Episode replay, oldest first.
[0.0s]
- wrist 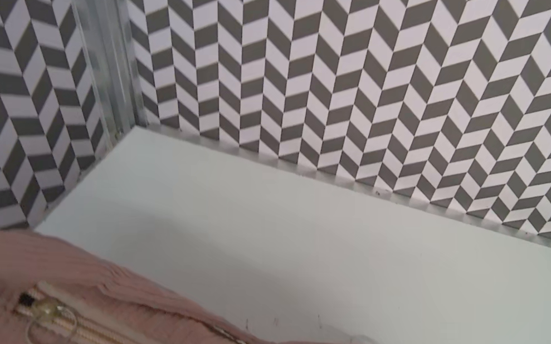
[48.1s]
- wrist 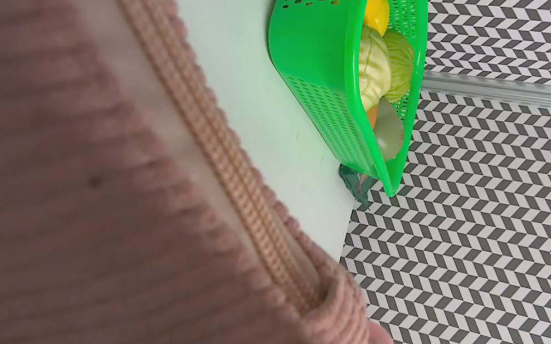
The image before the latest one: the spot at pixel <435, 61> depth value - 34.6 centimetres
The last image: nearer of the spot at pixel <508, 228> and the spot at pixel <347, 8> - the spot at pixel <347, 8>
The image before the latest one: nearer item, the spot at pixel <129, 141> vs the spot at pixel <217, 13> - the spot at pixel <217, 13>
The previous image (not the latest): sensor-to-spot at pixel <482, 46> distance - 32.3 centimetres
